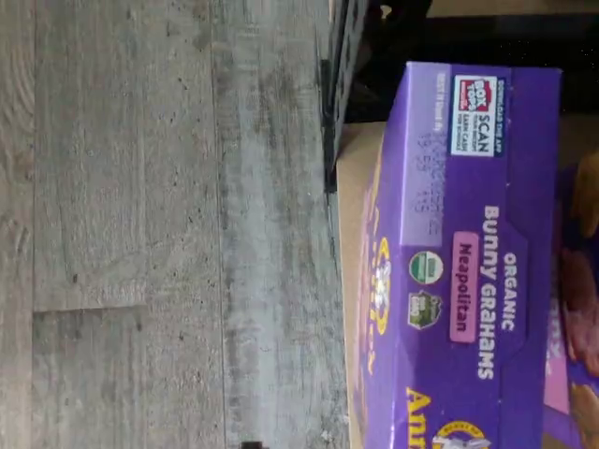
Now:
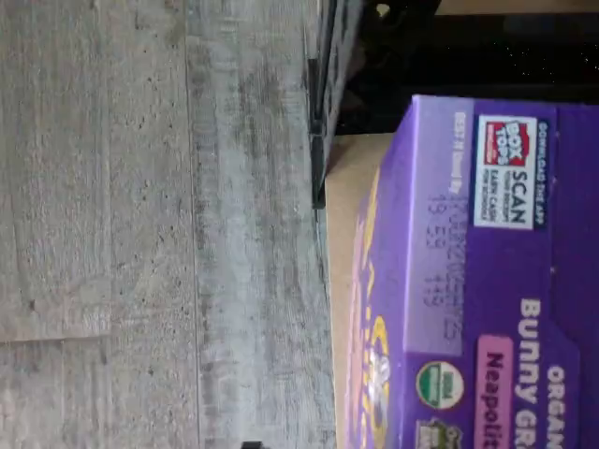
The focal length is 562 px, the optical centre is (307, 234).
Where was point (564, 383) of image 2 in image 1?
[516, 265]
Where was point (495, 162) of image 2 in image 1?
[466, 108]
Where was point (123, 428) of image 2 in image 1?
[156, 388]
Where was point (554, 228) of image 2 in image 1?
[509, 155]
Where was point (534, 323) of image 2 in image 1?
[494, 222]
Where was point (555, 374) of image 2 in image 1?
[509, 259]
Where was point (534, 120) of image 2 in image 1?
[495, 78]
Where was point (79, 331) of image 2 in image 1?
[117, 301]
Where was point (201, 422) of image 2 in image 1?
[226, 382]
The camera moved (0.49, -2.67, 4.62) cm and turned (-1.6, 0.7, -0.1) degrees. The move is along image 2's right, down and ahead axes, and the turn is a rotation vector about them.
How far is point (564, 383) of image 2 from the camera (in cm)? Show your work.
Same point in image 1: (516, 265)
Lens distortion: small
Corrected for the turn = (516, 265) rotated by (1.6, -0.7, 0.1) degrees = (508, 250)
Disparity in y = 250 - 383 = -133 px
Pixels from centre = 250 - 234 = 16 px
Depth = (focal length · move down - pixels from centre · move ahead) / disparity = (562 · (-2.67) - 16 · 4.62) / (-133) = (-1500.54 - 73.92) / (-133) = -1574.46 / (-133) = 11.8 cm
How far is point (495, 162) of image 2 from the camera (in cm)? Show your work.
Same point in image 1: (466, 108)
Lens distortion: small
Corrected for the turn = (466, 108) rotated by (1.6, -0.7, 0.1) degrees = (460, 92)
Disparity in y = 92 - 162 = -70 px
Pixels from centre = 92 - 234 = -142 px
Depth = (focal length · move down - pixels from centre · move ahead) / disparity = (562 · (-2.67) - (-142) · 4.62) / (-70) = (-1500.54 - (-656.04)) / (-70) = -844.5 / (-70) = 12.1 cm
